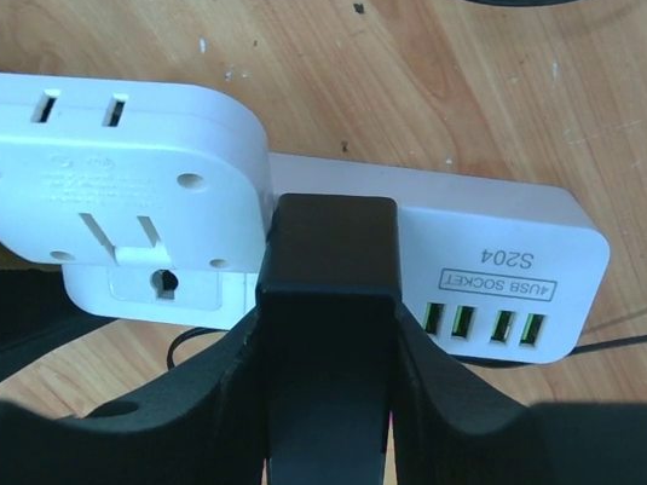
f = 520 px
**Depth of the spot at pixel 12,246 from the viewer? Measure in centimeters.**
13.0 centimetres

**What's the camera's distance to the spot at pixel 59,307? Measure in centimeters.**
16.8 centimetres

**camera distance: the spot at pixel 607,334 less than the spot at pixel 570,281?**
no

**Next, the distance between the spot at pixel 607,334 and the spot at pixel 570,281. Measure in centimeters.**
5.7 centimetres

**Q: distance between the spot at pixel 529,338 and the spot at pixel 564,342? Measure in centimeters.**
1.1 centimetres

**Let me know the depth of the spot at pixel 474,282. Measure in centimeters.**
15.4 centimetres

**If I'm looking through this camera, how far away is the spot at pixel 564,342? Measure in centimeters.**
16.1 centimetres

